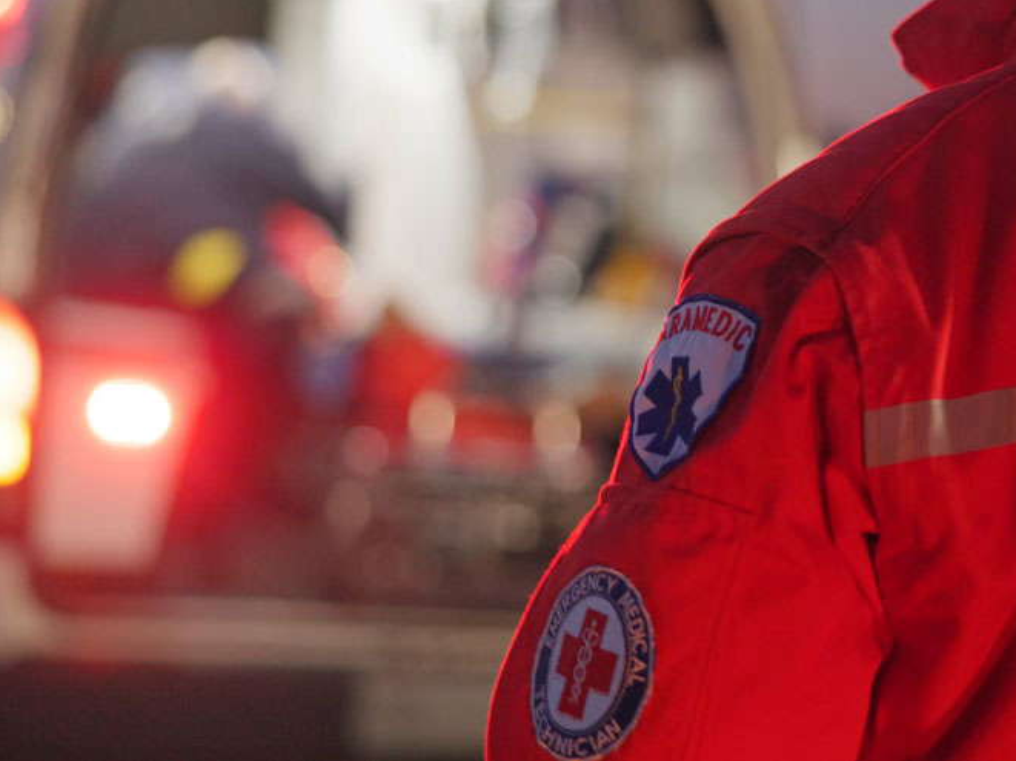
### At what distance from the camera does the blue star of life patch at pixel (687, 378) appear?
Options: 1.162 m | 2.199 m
1.162 m

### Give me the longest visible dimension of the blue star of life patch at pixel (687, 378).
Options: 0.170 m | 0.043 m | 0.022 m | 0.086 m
0.086 m

